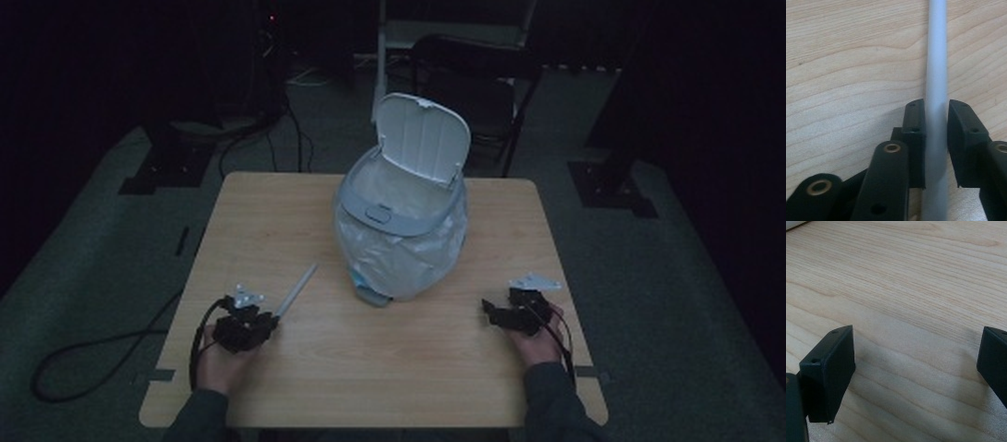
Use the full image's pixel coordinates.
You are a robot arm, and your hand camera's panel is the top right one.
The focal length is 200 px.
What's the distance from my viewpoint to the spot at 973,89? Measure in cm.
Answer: 11.9 centimetres
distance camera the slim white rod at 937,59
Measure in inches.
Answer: 4.4 inches
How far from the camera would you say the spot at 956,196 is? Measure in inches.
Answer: 3.4 inches
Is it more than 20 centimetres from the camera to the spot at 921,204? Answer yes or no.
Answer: no
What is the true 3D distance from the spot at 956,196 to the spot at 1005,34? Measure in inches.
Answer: 4.5 inches
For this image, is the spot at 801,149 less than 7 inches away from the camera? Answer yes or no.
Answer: yes
